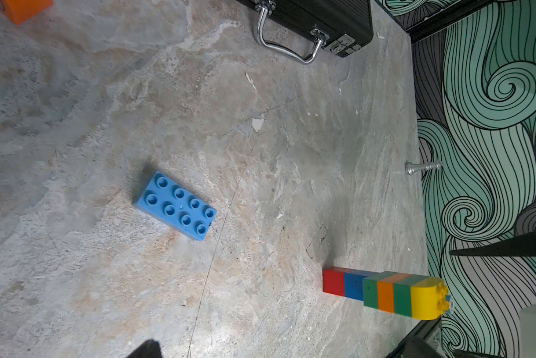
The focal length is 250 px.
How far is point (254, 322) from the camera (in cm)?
29.0
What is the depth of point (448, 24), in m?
0.668
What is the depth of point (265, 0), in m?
0.286
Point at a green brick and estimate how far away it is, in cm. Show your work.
Pixel: (371, 280)
Opposite edges: (364, 305), (383, 272)
Apparent span = sqrt((383 - 364)^2 + (305 - 272)^2) = 38 px
Physical span: about 4.6 cm
Distance from the camera = focal length * physical span / apparent span = 250 * 4.6 / 38 = 30.3 cm
